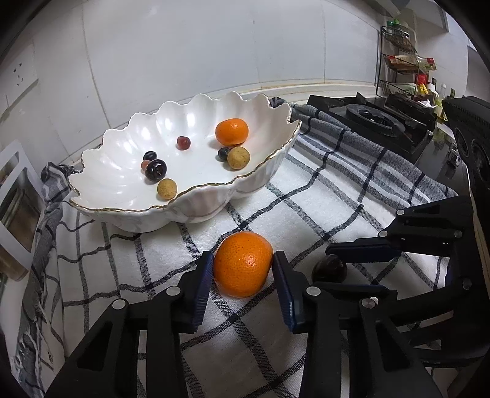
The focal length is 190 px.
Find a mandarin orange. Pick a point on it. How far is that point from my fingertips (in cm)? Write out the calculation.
Where the fingertips would meet: pixel (242, 256), depth ≈ 13.1 cm
Mandarin orange: pixel (244, 256), depth ≈ 11.0 cm
Forward = object depth - fingertip depth = 11.0 - 13.1 = -2.1 cm
Right of the fingertips ≈ 0.1 cm
Down from the fingertips ≈ -0.6 cm
Distance = sqrt(forward^2 + right^2 + down^2) = sqrt((-2.1)^2 + 0.1^2 + (-0.6)^2) = 2.2 cm
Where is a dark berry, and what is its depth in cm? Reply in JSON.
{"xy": [155, 171], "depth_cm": 20.7}
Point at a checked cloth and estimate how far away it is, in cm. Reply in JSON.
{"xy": [339, 187], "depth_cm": 19.5}
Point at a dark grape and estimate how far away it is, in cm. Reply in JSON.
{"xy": [223, 151], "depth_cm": 22.5}
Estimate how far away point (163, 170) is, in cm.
21.4
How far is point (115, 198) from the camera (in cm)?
17.9
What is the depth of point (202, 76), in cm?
30.0
